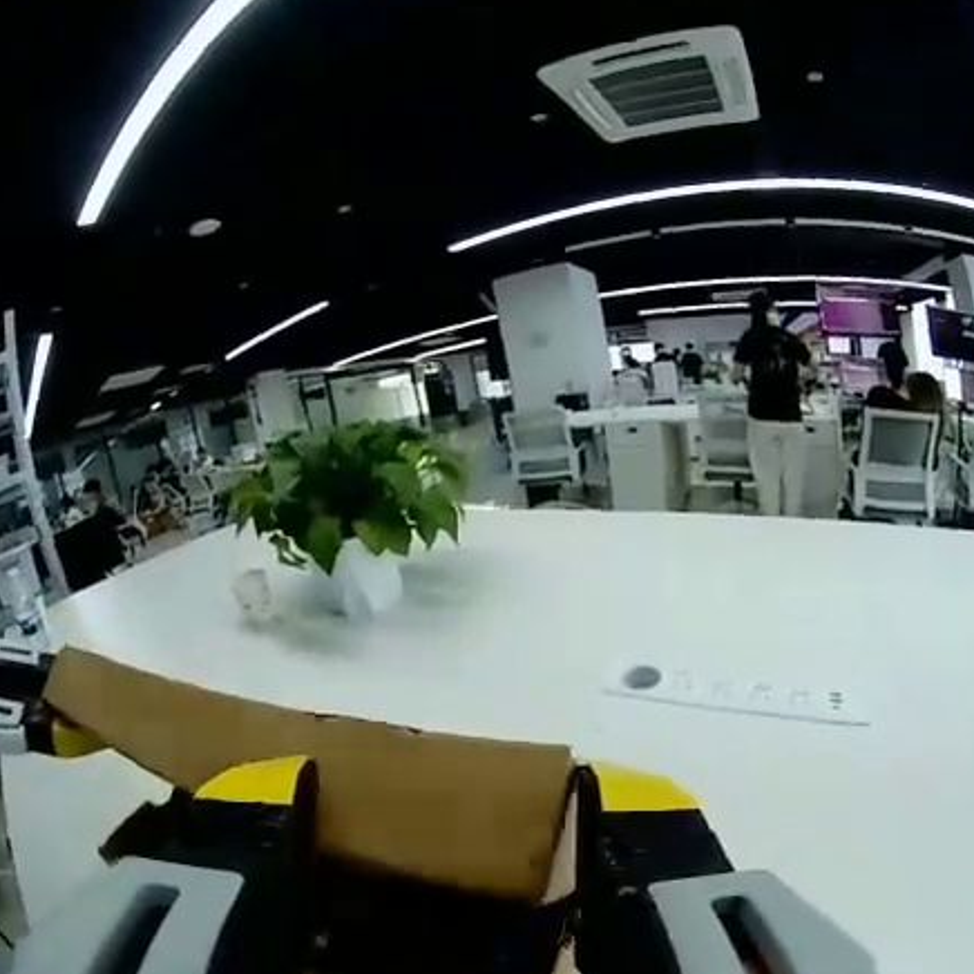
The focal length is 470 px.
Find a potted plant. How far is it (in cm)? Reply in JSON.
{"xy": [340, 497], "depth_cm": 64.3}
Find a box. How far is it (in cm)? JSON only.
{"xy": [445, 829], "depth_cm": 9.6}
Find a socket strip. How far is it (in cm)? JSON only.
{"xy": [682, 686], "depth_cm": 42.1}
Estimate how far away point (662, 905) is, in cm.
5.2
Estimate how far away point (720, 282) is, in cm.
458.2
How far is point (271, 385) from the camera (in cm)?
565.4
